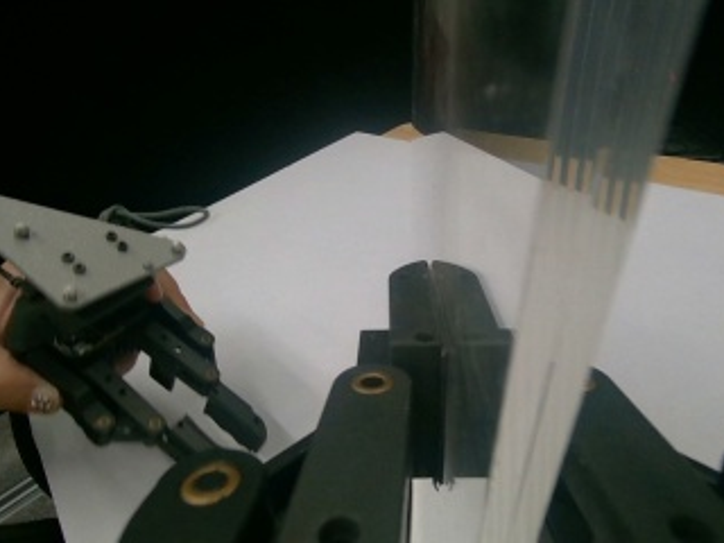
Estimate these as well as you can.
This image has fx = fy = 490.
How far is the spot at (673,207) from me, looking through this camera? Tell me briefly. Depth: 39.2 centimetres.
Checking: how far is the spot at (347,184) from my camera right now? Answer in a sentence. It's about 57.6 centimetres away.
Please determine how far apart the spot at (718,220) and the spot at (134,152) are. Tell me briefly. approx 66.4 centimetres
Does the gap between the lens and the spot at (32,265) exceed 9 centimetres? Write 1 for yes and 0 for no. 1
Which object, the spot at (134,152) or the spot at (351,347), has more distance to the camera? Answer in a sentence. I think the spot at (134,152).
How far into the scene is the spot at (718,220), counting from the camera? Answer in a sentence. It's 36.4 centimetres away.
